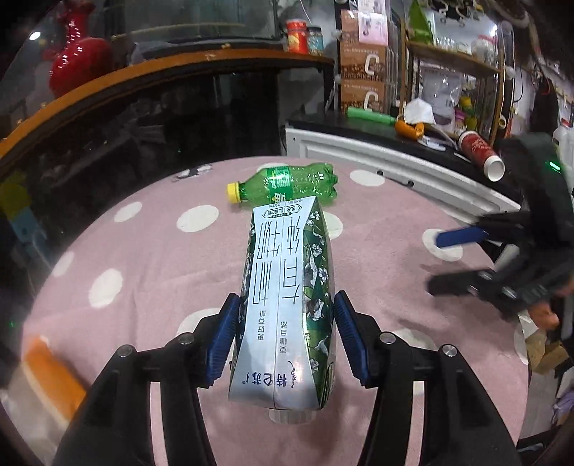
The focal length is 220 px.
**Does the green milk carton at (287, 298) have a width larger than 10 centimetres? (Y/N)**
N.

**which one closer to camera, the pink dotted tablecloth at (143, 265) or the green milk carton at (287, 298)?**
The green milk carton.

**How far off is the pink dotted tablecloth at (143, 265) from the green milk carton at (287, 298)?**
Roughly 252 millimetres.

